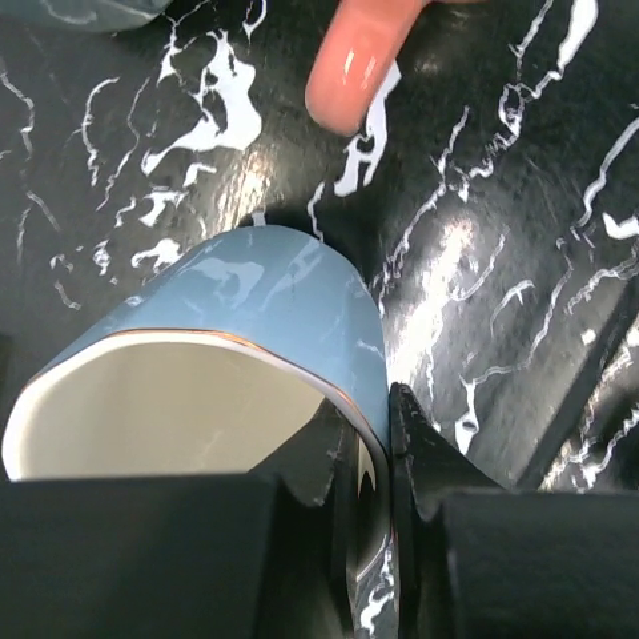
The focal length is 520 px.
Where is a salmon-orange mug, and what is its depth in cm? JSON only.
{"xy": [366, 33], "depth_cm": 11.2}
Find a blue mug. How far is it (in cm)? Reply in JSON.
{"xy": [160, 392], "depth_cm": 14.4}
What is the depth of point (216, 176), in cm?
19.8
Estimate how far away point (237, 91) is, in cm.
18.8
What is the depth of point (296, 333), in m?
0.107
